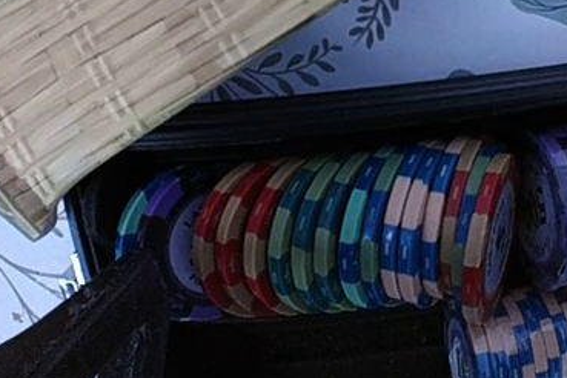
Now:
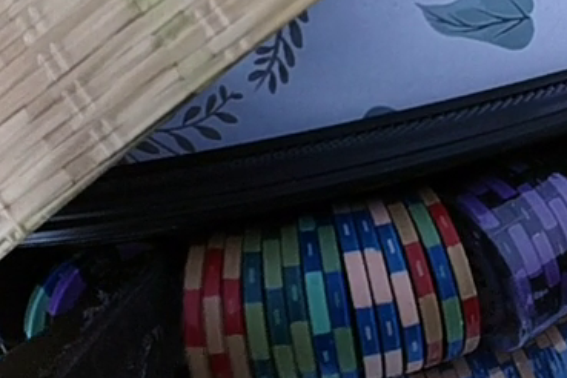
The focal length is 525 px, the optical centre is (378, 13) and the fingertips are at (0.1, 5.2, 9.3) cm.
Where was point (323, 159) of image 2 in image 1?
[409, 92]
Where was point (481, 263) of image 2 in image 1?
[545, 198]
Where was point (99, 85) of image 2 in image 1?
[233, 4]
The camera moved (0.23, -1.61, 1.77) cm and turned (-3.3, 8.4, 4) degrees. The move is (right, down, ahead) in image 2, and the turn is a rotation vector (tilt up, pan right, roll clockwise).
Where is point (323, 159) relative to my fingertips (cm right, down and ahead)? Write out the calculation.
Same point in image 1: (409, 92)
Lens distortion: small
With the camera's turn undone = (409, 92) rotated by (3.3, -8.4, -4) degrees = (336, 62)
Parallax in y = 62 - 159 = -97 px
Pixels from centre = 62 - 13 = 49 px
Depth = (focal length × move down - pixels from centre × move ahead) / parallax = (525 × (-1.61) - 49 × 1.77) / (-97) = (-845.25 - 86.73) / (-97) = -931.98 / (-97) = 9.6 cm
Right of the camera = (x - centre x) × depth / focal length = (323 - 378) × 9.6 / 525 = -1.0 cm
Down from the camera = (y - centre y) × depth / focal length = (159 - 13) × 9.6 / 525 = 2.7 cm
From the fingertips = (right, down, depth) - fingertips = (-1.0, 2.7, 9.6) - (0.1, 5.2, 9.3) = (-1.1, -2.5, 0.3) cm
Between the fingers? no
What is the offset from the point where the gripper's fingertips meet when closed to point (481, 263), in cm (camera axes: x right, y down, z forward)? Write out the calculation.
Same point in image 1: (545, 198)
Lens distortion: too large to triangulate
Estimated depth ≈ 9.3 cm
Right of the camera ≈ 2.0 cm
Down from the camera ≈ 4.8 cm
From the fingertips = (right, down, depth) - fingertips = (2.0, 4.8, 9.3) - (0.1, 5.2, 9.3) = (1.9, -0.4, 0.0) cm
Between the fingers? yes
